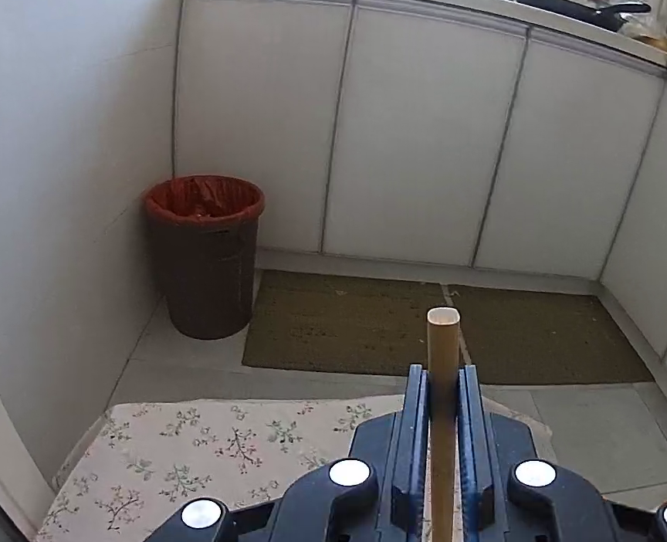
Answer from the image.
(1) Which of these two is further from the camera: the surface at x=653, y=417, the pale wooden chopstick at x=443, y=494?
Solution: surface at x=653, y=417
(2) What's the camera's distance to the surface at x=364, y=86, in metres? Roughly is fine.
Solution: 1.02
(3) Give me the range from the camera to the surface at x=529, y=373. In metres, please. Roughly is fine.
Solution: 1.01
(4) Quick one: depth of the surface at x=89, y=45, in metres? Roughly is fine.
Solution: 0.62
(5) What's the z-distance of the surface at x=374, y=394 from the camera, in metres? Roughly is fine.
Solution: 0.95
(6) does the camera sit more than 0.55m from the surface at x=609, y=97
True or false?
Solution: true
